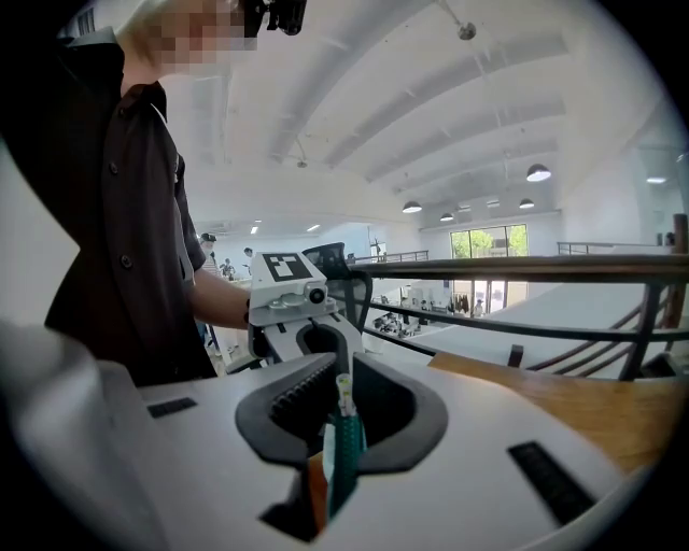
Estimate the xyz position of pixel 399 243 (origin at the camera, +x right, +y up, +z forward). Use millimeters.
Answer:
(2268, 1133, 6437)

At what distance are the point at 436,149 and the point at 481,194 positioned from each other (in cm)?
272.6

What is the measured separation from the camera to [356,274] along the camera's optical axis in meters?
0.723

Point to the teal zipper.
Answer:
(345, 457)

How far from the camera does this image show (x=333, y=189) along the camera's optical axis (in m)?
4.653

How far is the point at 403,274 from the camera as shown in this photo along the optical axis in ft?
2.251

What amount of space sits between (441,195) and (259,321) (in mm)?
6935

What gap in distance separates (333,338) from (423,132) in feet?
14.682

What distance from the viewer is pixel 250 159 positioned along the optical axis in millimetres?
3099

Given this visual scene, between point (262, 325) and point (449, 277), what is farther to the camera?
point (449, 277)

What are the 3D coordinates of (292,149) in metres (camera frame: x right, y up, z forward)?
(-1.200, 2.805, 3.120)

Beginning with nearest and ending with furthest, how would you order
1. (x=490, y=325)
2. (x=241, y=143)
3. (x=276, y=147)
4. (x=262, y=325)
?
1. (x=262, y=325)
2. (x=490, y=325)
3. (x=241, y=143)
4. (x=276, y=147)

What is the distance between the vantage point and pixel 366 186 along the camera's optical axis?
509.2 centimetres

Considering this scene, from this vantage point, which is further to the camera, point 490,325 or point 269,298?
point 490,325

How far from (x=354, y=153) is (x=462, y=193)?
4102 millimetres

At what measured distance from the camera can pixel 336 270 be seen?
745mm

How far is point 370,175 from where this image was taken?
15.812ft

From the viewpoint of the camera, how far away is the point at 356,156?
377.0 centimetres
